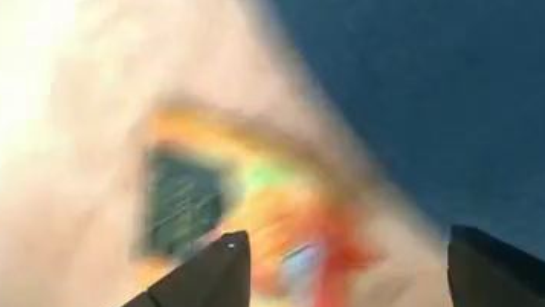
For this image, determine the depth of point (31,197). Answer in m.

0.170 m

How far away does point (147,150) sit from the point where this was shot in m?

0.146 m

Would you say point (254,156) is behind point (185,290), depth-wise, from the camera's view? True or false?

True

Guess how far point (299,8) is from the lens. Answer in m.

0.114 m

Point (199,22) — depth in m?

0.124 m

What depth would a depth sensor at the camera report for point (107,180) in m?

0.156 m

